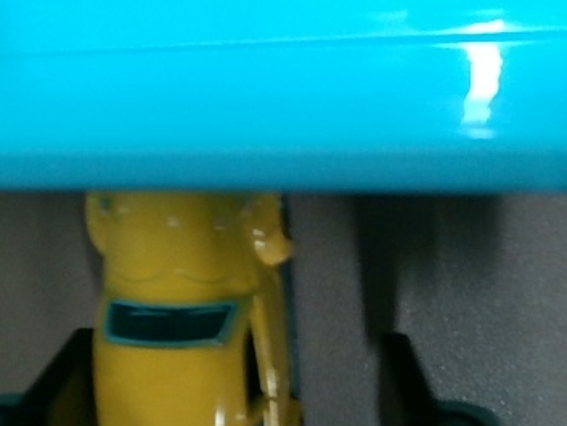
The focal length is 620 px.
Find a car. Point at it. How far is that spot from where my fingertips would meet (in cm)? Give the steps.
Where the fingertips would meet: at (243, 380), depth ≈ 16.4 cm
Car: at (198, 404), depth ≈ 12.9 cm
Forward = object depth - fingertip depth = 12.9 - 16.4 = -3.5 cm
Right of the fingertips ≈ -0.7 cm
Down from the fingertips ≈ -0.8 cm
Straight-line distance = sqrt(forward^2 + right^2 + down^2) = sqrt((-3.5)^2 + (-0.7)^2 + (-0.8)^2) = 3.7 cm
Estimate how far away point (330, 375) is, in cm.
17.0
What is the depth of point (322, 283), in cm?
16.5
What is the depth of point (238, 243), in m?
0.14
